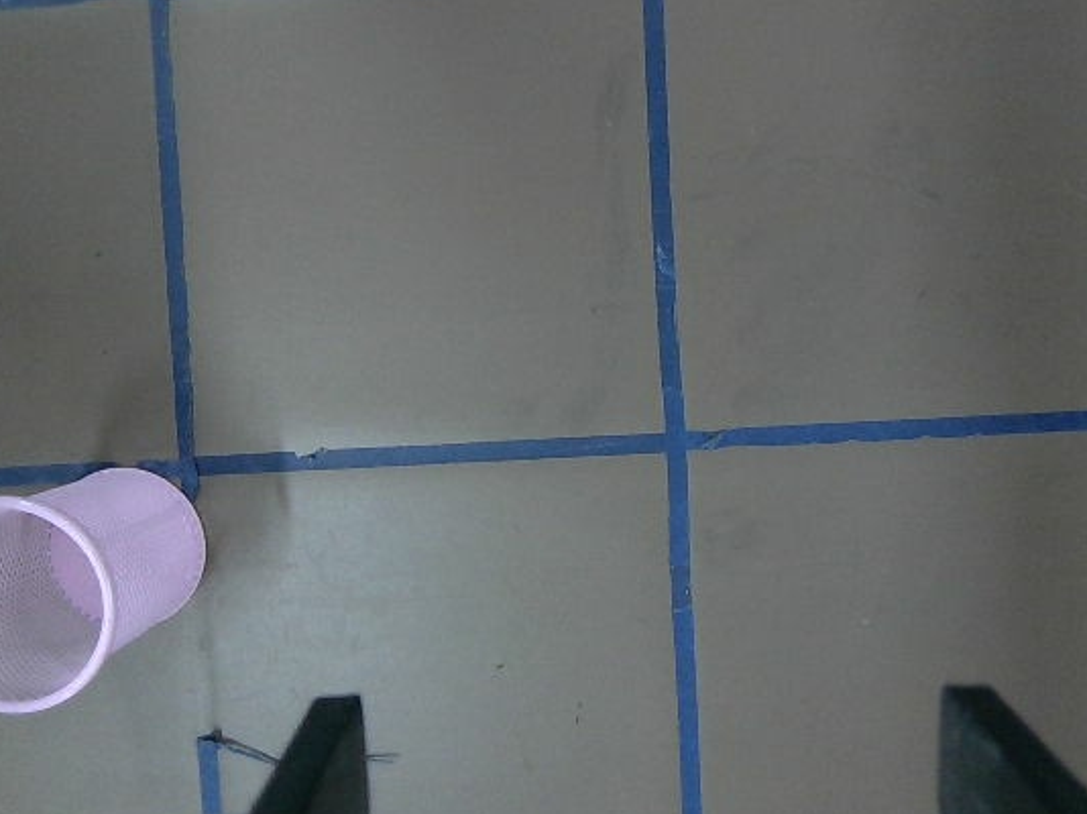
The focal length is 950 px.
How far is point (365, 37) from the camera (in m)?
0.468
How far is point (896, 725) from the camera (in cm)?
47.8
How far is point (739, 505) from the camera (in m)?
0.475
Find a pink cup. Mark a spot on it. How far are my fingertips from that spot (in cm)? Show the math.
Where the fingertips would meet: at (645, 711), depth ≈ 16.0 cm
Pink cup: at (39, 585), depth ≈ 46.7 cm
Forward = object depth − fingertip depth = 46.7 − 16.0 = 30.7 cm
Right of the fingertips ≈ -27.7 cm
Down from the fingertips ≈ 4.9 cm
Distance = √(forward² + right² + down²) = √(30.7² + (-27.7)² + 4.9²) = 41.6 cm
